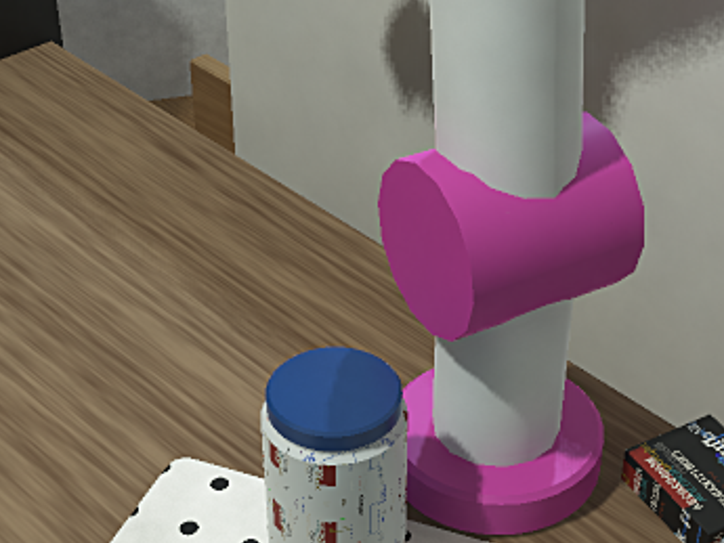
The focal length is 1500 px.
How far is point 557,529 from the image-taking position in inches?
37.23

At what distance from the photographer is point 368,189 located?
61.71 inches

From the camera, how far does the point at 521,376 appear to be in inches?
35.41

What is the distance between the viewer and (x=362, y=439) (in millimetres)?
831

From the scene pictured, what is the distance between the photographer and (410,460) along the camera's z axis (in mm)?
948

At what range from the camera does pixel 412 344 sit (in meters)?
1.095

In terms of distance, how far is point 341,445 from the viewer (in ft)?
2.722

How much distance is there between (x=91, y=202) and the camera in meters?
1.244

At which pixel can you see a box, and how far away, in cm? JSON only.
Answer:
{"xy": [697, 481], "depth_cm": 94.0}
